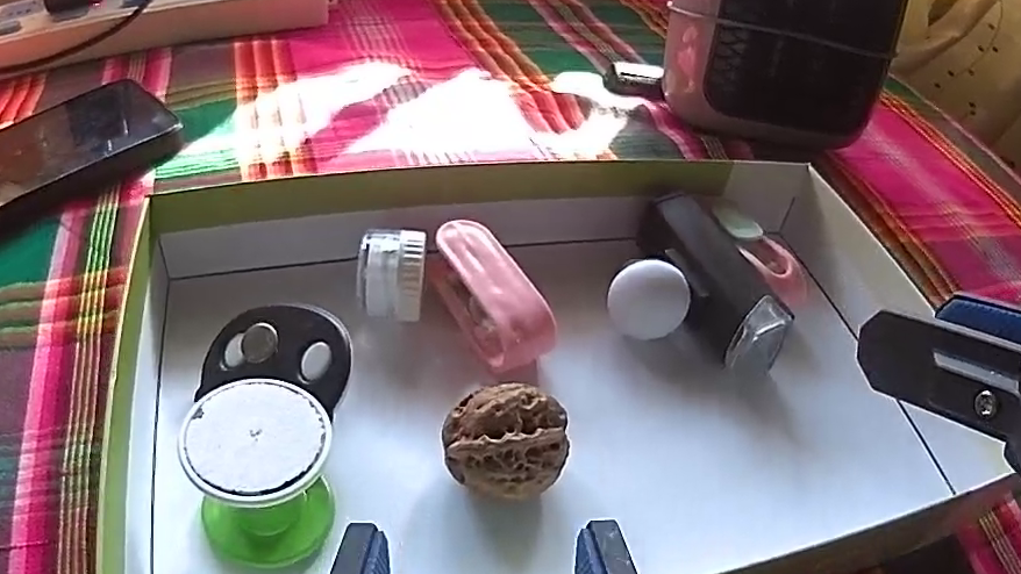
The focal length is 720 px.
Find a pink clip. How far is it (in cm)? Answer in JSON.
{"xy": [508, 323], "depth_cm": 19.8}
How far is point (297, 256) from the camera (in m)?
0.229
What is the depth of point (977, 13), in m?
0.481
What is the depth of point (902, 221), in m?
0.309
